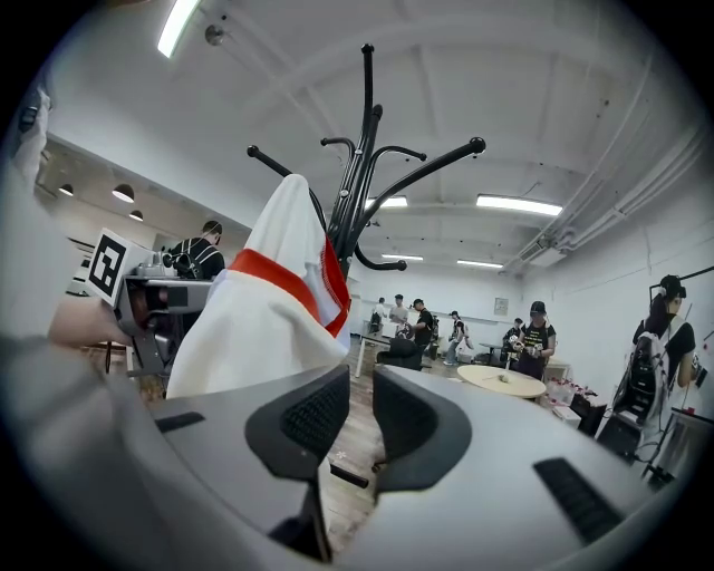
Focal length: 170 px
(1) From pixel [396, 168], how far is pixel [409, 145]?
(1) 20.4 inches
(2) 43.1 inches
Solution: (1)
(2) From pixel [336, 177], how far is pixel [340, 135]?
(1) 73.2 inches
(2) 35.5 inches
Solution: (2)
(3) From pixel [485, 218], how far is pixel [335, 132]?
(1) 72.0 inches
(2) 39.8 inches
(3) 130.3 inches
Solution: (3)
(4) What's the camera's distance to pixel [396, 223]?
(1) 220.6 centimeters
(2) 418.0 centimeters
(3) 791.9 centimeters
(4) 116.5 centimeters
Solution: (2)
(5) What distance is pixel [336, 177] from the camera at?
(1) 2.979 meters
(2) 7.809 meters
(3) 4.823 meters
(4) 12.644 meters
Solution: (1)
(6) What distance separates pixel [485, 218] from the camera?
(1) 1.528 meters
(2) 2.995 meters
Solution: (2)
